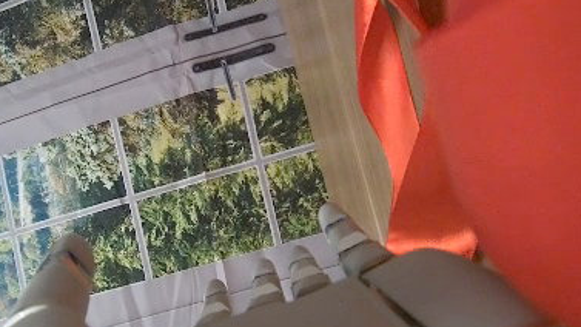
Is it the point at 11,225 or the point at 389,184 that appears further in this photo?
the point at 11,225

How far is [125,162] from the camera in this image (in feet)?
1.583

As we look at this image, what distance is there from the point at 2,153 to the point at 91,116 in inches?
6.19

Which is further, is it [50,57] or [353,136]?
[50,57]

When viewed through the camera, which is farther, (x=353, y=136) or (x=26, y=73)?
(x=26, y=73)

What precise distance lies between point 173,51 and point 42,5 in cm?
22.8

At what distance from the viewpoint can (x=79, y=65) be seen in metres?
0.496

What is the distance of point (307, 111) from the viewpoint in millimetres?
534

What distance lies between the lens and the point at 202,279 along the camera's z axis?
0.476m

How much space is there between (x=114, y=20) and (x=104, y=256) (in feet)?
1.097

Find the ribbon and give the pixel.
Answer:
[524, 131]

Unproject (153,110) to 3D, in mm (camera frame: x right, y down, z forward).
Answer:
(-207, -75, 500)

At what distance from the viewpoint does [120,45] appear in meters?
0.508

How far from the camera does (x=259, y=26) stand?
1.795 ft

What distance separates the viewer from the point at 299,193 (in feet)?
1.710

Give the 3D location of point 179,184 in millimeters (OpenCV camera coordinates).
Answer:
(-166, 27, 491)

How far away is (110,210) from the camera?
0.469 meters

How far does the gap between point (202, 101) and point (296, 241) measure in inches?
9.34
